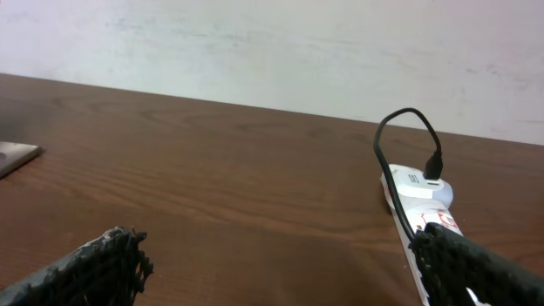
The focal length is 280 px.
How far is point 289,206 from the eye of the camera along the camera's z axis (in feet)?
1.158

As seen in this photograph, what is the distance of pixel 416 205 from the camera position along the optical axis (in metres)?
0.318

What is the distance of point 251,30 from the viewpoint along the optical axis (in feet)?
1.778

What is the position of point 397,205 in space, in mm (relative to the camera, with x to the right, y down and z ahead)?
(144, 60, 323)

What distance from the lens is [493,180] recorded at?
0.425 meters

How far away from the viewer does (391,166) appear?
15.64 inches

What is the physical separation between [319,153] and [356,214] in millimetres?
140

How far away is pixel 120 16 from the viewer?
562 millimetres

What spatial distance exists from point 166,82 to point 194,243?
43.7 centimetres

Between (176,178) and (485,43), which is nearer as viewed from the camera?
(176,178)

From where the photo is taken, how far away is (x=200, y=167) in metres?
0.412

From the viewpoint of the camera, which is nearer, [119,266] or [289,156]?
[119,266]

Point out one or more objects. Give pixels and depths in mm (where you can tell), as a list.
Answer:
- socket (420,193): 313 mm
- black plug (433,166)

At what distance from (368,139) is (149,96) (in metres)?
0.479

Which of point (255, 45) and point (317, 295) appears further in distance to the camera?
point (255, 45)

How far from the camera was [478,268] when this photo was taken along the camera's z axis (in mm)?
69

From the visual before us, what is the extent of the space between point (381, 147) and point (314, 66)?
20.7 cm

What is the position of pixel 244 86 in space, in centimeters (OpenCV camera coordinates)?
(-5.9, -14.1, 60.3)
